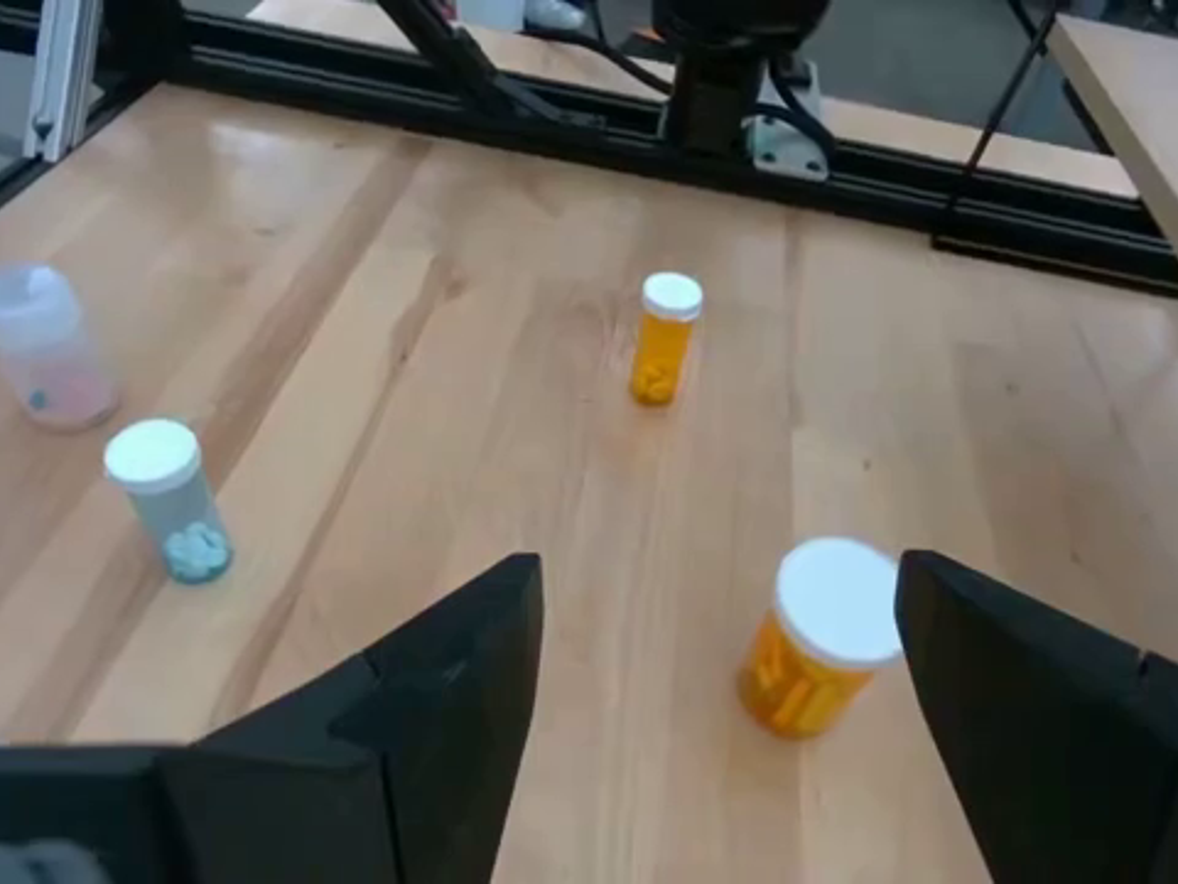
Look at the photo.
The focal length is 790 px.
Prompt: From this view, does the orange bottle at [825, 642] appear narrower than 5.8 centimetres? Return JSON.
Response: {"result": true}

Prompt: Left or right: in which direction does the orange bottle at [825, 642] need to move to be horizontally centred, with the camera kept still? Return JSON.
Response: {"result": "left"}

